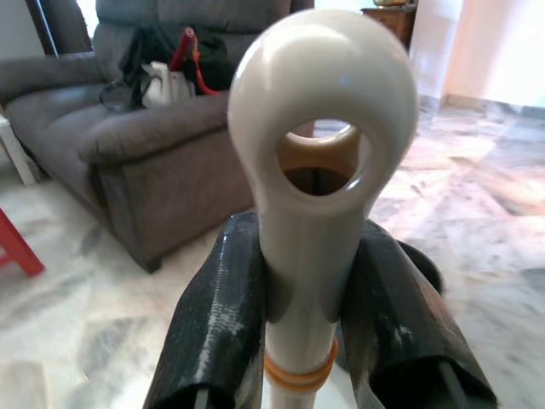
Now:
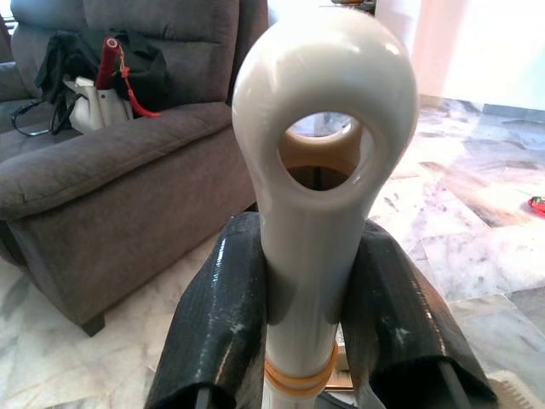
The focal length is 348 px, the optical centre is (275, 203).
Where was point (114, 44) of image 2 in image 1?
[191, 33]
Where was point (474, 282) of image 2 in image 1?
[489, 259]
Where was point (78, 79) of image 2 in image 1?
[153, 63]
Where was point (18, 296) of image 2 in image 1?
[93, 240]
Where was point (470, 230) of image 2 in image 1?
[491, 216]
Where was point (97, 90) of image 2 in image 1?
[170, 72]
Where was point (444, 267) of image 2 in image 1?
[461, 245]
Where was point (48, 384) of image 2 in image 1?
[119, 303]
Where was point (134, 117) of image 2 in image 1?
[197, 94]
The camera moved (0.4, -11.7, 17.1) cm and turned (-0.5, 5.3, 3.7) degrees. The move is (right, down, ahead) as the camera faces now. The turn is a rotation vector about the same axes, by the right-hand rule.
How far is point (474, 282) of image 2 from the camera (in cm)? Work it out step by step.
In image 1: (489, 259)
Lens distortion: small
Corrected for the turn = (489, 259) rotated by (0.5, -5.3, -3.7) degrees = (450, 241)
Parallax in y = 241 - 282 = -41 px
Pixels from centre = 241 - 203 = 38 px
Depth = (focal length · move down - pixels from centre · move ahead) / parallax = (348 · (-11.7) - 38 · 17.1) / (-41) = (-4071.6 - 649.8) / (-41) = -4721.4 / (-41) = 115.2 cm
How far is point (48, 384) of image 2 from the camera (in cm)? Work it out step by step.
In image 1: (119, 303)
Lens distortion: small
Corrected for the turn = (119, 303) rotated by (0.5, -5.3, -3.7) degrees = (86, 316)
Parallax in y = 316 - 384 = -68 px
Pixels from centre = 316 - 203 = 113 px
Depth = (focal length · move down - pixels from centre · move ahead) / parallax = (348 · (-11.7) - 113 · 17.1) / (-68) = (-4071.6 - 1932.3) / (-68) = -6003.9 / (-68) = 88.3 cm
